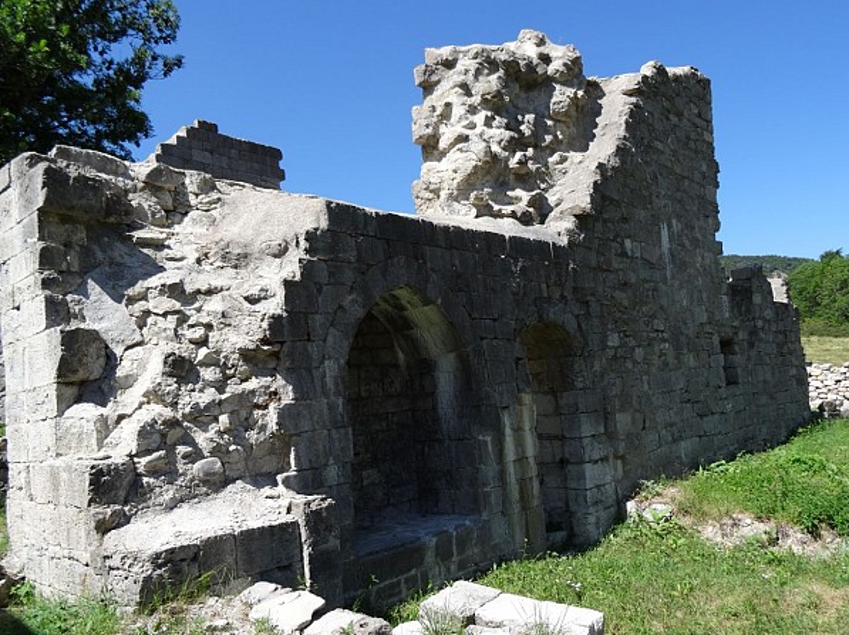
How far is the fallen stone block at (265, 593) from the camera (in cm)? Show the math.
Edge pixels: (237, 597), (291, 589)
Physical span ≈ 34.6 cm
Span in pixels = sqrt((291 - 237)^2 + (597 - 589)^2) = 55 px
Focal length ≈ 740 px
Distance from the camera = focal length * physical span / span in pixels = 740 * 34.6 / 55 = 465.5 cm
